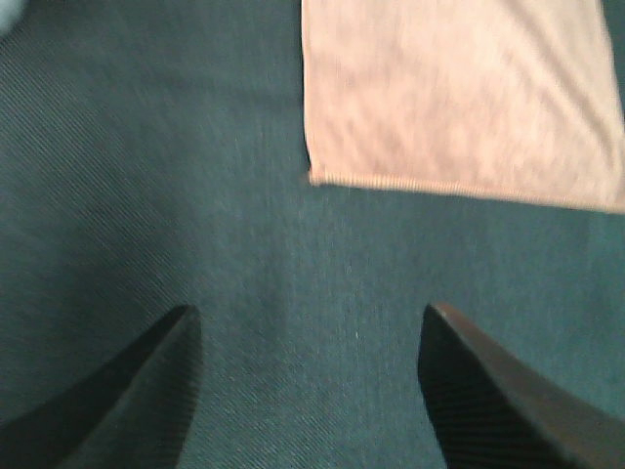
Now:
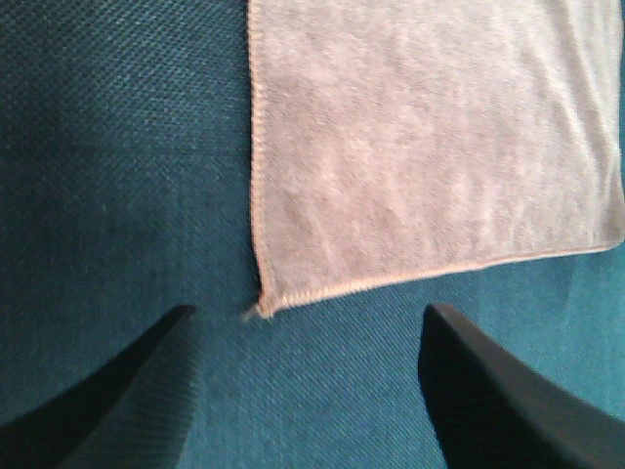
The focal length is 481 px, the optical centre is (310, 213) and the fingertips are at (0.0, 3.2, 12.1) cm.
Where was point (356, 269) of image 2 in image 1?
[377, 169]
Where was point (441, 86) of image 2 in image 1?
[436, 71]
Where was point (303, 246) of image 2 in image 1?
[338, 148]
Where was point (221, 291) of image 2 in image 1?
[287, 164]
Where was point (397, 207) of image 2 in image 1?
[405, 138]
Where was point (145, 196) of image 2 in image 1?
[238, 113]
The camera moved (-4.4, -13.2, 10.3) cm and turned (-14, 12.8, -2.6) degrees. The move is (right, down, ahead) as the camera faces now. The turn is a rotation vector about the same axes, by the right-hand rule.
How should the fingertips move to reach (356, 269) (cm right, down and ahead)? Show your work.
Match in image 1: (377, 169)
Lens distortion: small
Without the rotation = (377, 169) rotated by (14, -12.8, 2.6) degrees = (274, 46)
Shift in y = 46 − 269 = -223 px
Pixels from centre = 46 − 213 = -167 px
Depth = (focal length × move down − pixels from centre × move ahead) ÷ shift = (481 × (-13.2) − (-167) × 10.3) ÷ (-223) = (-6349.2 − (-1720.1)) ÷ (-223) = -4629.1 ÷ (-223) = 20.8 cm
Right of the camera = (x − centre x) × depth ÷ focal length = (356 − 310) × 20.8 ÷ 481 = 2.0 cm
Down from the camera = (y − centre y) × depth ÷ focal length = (269 − 213) × 20.8 ÷ 481 = 2.4 cm
Offset = (right, down, depth) − fingertips = (2.0, 2.4, 20.8) − (0.0, 3.2, 12.1) = (2.0, -0.8, 8.7) cm
If I closed now, would that point be between the fingertips? no
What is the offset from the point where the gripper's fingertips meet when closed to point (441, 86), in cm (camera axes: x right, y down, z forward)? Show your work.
Match in image 1: (436, 71)
Lens distortion: small
Without the rotation = (436, 71) rotated by (14, -12.8, 2.6) degrees = (342, -58)
Shift in y = -58 − 86 = -144 px
Pixels from centre = -58 − 213 = -271 px
Depth = (focal length × move down − pixels from centre × move ahead) ÷ shift = (481 × (-13.2) − (-271) × 10.3) ÷ (-144) = (-6349.2 − (-2791.3)) ÷ (-144) = -3557.9 ÷ (-144) = 24.7 cm
Right of the camera = (x − centre x) × depth ÷ focal length = (441 − 310) × 24.7 ÷ 481 = 6.7 cm
Down from the camera = (y − centre y) × depth ÷ focal length = (86 − 213) × 24.7 ÷ 481 = -6.5 cm
Offset = (right, down, depth) − fingertips = (6.7, -6.5, 24.7) − (0.0, 3.2, 12.1) = (6.7, -9.7, 12.6) cm
If I closed now, would that point be between the fingertips? no
